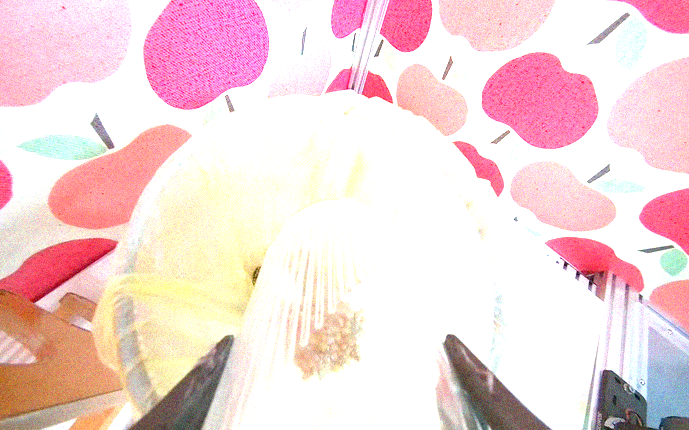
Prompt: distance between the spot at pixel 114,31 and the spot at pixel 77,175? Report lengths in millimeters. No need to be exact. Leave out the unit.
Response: 164

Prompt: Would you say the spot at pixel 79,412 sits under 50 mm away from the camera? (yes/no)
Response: no

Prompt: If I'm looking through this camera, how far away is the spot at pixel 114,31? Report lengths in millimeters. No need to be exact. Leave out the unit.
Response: 243

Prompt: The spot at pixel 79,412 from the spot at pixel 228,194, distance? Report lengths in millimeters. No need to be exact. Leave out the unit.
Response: 145

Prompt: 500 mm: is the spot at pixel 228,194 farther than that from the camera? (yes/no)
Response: no

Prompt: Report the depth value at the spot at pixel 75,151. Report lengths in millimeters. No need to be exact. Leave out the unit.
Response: 274

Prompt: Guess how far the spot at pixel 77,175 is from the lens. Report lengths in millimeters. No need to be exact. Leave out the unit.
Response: 289

